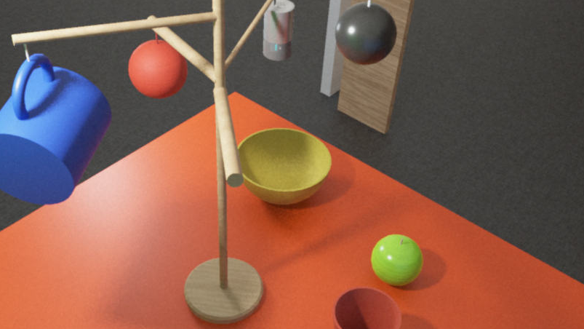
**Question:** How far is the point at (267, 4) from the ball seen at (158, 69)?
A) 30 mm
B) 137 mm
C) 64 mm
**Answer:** B

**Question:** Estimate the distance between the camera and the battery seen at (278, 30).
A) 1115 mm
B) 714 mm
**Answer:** B

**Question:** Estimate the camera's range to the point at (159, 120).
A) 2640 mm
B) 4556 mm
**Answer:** A

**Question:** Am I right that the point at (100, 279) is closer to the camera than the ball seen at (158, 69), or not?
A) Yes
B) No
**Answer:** B

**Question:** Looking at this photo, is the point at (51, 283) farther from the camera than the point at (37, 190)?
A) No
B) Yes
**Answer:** B

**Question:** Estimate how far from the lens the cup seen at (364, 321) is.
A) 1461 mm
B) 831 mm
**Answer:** B

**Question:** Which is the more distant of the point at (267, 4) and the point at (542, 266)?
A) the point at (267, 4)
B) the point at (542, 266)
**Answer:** B

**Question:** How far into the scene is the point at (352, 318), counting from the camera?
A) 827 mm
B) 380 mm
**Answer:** A

